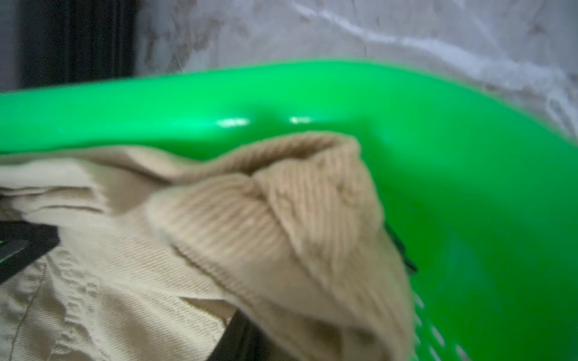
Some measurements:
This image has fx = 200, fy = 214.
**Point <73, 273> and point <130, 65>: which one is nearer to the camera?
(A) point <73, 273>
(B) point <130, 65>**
(A) point <73, 273>

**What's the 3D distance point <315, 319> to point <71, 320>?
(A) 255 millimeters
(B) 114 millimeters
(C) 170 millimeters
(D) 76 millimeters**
(C) 170 millimeters

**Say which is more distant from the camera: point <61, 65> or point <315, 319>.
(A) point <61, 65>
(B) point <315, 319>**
(A) point <61, 65>

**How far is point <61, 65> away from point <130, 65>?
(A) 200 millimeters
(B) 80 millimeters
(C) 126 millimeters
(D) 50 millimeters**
(D) 50 millimeters

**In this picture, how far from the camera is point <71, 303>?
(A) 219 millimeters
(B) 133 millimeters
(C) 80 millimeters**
(B) 133 millimeters

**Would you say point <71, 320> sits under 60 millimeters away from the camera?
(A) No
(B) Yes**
(A) No

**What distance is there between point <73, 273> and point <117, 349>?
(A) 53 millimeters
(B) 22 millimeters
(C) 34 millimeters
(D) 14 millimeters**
(A) 53 millimeters

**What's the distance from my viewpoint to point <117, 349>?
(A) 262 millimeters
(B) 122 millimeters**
(B) 122 millimeters

